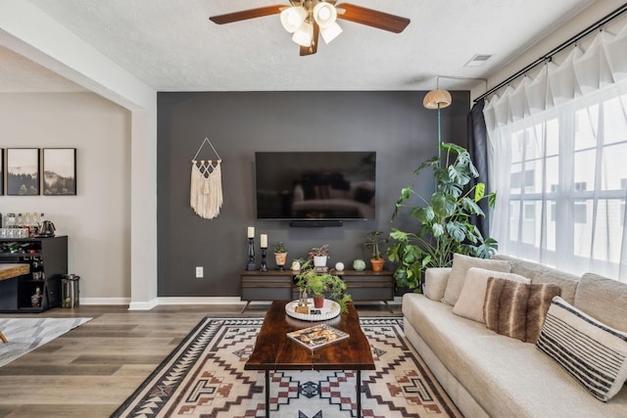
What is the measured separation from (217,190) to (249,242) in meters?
0.76

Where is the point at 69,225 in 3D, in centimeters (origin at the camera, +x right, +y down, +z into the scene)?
(-309, 21, 402)

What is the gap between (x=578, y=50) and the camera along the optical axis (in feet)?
7.43

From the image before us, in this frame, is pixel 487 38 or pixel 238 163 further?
pixel 238 163

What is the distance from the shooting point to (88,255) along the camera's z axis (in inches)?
158

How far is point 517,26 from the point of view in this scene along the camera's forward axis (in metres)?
2.53

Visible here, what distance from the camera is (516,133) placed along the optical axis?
3066mm

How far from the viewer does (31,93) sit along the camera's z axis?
4.01 metres

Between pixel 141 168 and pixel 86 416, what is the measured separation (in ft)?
8.74

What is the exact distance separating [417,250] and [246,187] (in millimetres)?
2160

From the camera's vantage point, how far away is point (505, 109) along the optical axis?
3.13m

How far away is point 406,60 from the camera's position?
3100mm

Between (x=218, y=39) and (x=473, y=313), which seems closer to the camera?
(x=473, y=313)

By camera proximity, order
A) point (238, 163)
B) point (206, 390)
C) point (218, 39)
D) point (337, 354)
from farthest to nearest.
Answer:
point (238, 163)
point (218, 39)
point (206, 390)
point (337, 354)

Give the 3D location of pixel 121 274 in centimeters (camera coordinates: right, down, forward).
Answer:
(-242, 83, 402)

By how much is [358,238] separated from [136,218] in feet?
8.80

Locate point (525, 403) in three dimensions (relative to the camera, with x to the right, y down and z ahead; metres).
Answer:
(0.89, 0.82, 1.33)

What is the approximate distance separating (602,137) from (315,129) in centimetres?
270

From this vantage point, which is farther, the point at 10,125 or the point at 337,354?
the point at 10,125

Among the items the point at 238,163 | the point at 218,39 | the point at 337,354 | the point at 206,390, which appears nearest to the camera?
the point at 337,354

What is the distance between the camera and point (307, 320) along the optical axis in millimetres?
2230

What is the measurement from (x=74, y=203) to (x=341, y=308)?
3.72m

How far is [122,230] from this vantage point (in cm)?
402
